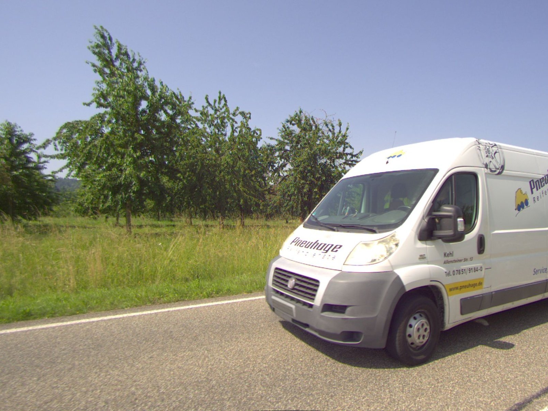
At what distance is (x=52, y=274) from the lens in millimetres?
7115

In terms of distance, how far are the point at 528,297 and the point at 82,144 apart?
1679cm

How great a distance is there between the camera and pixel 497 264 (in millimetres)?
3999

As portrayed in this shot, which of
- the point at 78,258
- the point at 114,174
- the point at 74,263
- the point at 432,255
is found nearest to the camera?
the point at 432,255

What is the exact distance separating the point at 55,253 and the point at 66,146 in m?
8.31

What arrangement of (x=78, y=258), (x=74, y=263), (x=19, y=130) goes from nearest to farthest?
(x=74, y=263) → (x=78, y=258) → (x=19, y=130)

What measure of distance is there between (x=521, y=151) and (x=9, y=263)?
9643 mm

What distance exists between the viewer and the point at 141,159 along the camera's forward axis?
51.0 feet

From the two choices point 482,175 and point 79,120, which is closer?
point 482,175

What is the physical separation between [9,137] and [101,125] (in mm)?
7028

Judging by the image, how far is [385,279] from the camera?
13.8 ft

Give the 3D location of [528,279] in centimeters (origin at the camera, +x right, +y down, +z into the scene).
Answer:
(344, 96, 438)

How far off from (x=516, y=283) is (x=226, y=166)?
668 inches

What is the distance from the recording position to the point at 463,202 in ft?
17.8

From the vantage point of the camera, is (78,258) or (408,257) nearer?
(408,257)

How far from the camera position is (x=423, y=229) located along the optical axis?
433 cm

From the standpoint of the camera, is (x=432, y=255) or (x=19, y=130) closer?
(x=432, y=255)

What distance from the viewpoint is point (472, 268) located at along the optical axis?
375 centimetres

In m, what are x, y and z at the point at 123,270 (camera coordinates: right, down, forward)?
(-3.30, 1.37, 7.61)

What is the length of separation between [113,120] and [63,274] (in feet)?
33.8

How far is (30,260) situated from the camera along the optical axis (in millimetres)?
7368

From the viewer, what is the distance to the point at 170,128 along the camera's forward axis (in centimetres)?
1608

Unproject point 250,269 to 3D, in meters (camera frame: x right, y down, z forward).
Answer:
(-0.59, 1.56, 8.59)
